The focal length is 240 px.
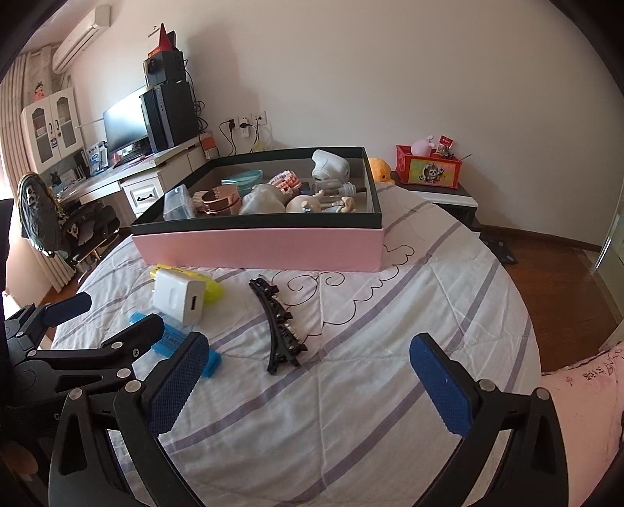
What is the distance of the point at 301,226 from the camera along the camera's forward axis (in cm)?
19.6

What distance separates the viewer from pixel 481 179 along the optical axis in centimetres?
115.7

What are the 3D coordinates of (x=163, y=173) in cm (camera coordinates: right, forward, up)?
(-66.3, 90.0, 43.1)

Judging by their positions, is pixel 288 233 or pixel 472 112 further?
pixel 472 112

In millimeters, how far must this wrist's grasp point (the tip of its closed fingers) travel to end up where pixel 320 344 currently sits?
39

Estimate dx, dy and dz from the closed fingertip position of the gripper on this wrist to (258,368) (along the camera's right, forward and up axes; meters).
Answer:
(-0.035, 0.023, -0.033)

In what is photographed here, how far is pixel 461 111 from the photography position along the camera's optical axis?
92.9 cm

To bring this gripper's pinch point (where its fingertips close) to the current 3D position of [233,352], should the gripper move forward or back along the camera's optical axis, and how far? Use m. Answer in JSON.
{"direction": "forward", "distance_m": 0.034}

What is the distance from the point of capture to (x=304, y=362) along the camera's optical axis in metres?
0.153

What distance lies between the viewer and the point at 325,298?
19.5cm

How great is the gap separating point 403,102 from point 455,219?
112.9 centimetres

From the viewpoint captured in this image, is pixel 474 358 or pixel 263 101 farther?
pixel 263 101

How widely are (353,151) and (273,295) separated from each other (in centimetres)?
28.0

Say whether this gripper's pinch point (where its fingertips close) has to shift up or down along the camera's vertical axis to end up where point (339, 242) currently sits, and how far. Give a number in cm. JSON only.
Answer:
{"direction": "up", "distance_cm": 5.7}

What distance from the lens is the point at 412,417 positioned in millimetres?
112

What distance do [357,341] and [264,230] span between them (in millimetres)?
117

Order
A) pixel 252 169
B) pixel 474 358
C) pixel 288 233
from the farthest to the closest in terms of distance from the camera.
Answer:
pixel 252 169 > pixel 288 233 > pixel 474 358

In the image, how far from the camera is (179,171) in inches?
40.13

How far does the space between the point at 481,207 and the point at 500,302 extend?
1.561 meters

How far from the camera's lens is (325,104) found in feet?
3.503

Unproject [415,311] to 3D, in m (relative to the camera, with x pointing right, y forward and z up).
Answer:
(0.084, 0.172, -0.035)

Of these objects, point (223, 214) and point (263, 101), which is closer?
point (223, 214)

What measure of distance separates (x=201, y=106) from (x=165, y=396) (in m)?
1.570

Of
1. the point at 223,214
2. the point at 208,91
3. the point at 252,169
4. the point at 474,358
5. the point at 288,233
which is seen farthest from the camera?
the point at 208,91

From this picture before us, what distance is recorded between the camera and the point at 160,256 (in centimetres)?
24.4

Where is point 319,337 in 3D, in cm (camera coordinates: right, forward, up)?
(0.9, 16.7, -5.0)

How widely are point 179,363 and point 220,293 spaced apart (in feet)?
0.434
